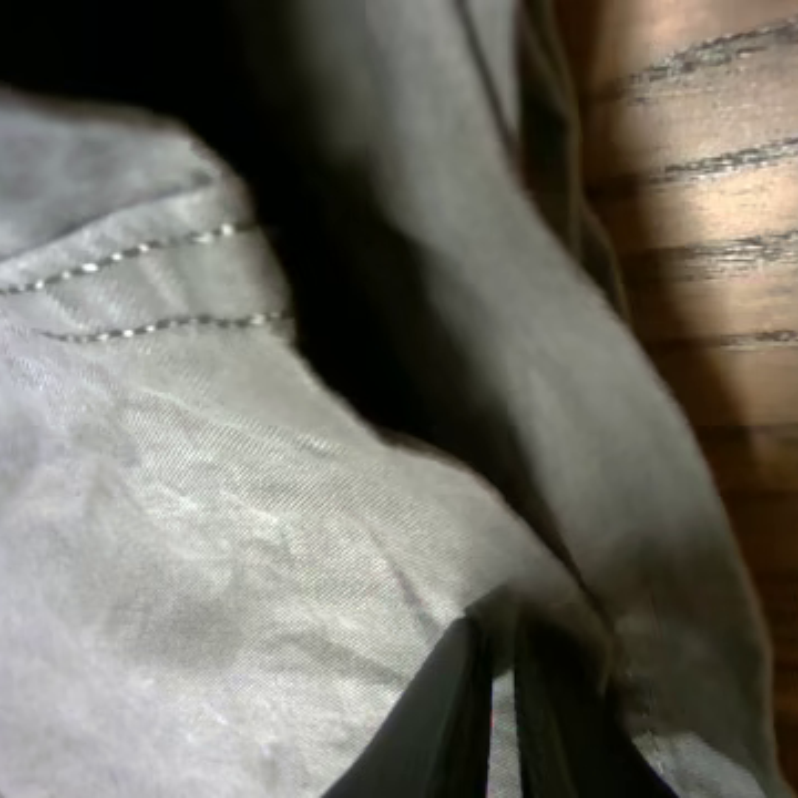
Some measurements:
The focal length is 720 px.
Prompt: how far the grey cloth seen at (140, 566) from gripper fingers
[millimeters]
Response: 81

